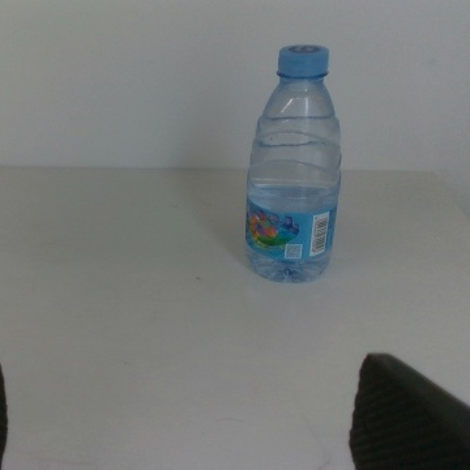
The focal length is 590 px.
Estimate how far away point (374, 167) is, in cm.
62.9
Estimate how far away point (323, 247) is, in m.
0.429
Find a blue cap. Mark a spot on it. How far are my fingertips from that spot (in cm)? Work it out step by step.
Where the fingertips would meet: at (182, 391), depth ≈ 11.9 cm
Blue cap: at (302, 59), depth ≈ 37.4 cm
Ahead = object depth − fingertip depth = 37.4 − 11.9 = 25.5 cm
Right of the fingertips ≈ 9.0 cm
Down from the fingertips ≈ -14.2 cm
Total distance = √(ahead² + right² + down²) = √(25.5² + 9.0² + (-14.2)²) = 30.5 cm
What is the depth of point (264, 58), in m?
0.589
